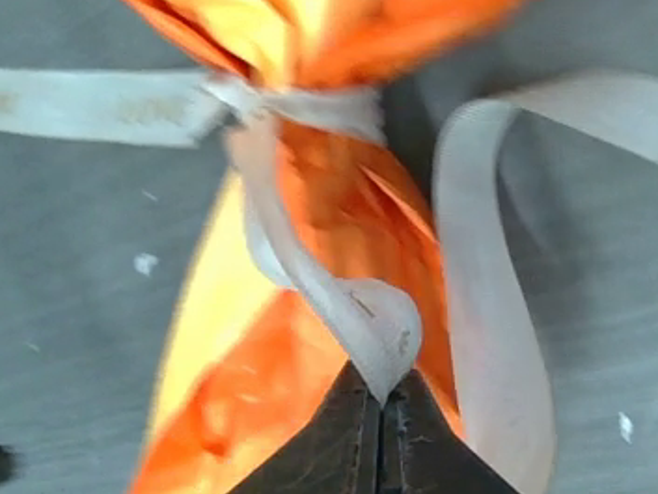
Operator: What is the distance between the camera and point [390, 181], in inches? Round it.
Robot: It's 8 inches away.
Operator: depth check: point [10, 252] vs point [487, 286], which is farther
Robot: Point [10, 252] lies farther out.
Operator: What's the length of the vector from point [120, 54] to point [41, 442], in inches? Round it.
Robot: Best guess: 7 inches.
